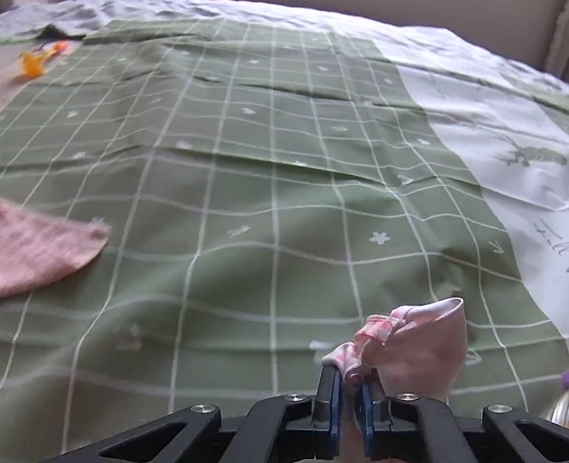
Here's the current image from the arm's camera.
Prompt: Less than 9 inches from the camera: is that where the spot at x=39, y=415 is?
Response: Yes.

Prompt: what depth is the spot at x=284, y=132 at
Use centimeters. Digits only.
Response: 40.8

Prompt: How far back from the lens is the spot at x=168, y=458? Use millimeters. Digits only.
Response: 72

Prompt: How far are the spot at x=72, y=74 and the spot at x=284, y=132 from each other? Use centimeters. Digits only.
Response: 33.2

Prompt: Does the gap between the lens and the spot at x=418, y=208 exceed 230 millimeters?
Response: Yes.

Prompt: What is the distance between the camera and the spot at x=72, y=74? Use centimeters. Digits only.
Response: 50.2

